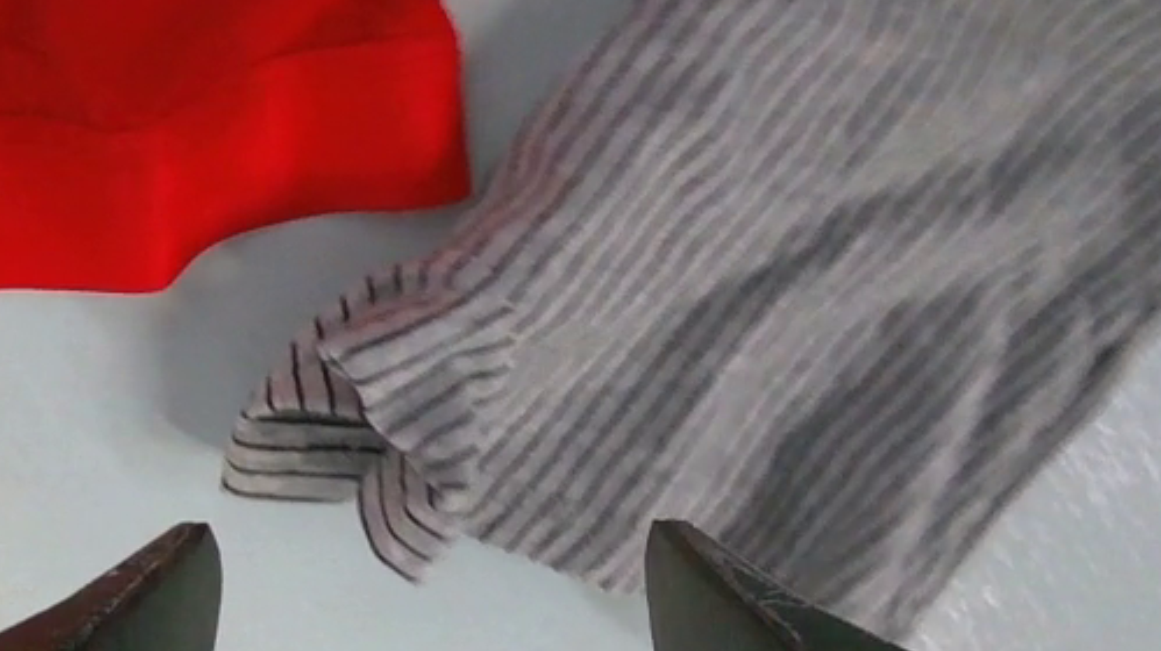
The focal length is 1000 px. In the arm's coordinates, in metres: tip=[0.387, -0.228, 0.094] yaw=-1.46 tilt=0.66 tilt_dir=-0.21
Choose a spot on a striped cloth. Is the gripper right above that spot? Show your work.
Striped cloth: at (971, 80)
Spot straight below the gripper: (353, 427)
Error right in the picture ≈ 0.154 m
Error up in the picture ≈ 0.075 m
Picture right, in the arm's axes = (cos(yaw), sin(yaw)) = (cos(-1.46), sin(-1.46)) = (0.111, -0.994)
Picture up, in the arm's axes = (-sin(yaw), cos(yaw)) = (0.994, 0.111)
Move = error right * picture right + error up * picture up = 0.154 * (0.111, -0.994) + 0.075 * (0.994, 0.111) = (0.092, -0.145) m
New position = tip + move = (0.387, -0.228) + (0.092, -0.145) = (0.479, -0.373) m
Length of the move = sqrt(0.092^2 + (-0.145)^2) = 0.172 m
Lined up (within 0.02 m)? 0.172 >= 0.02, so no
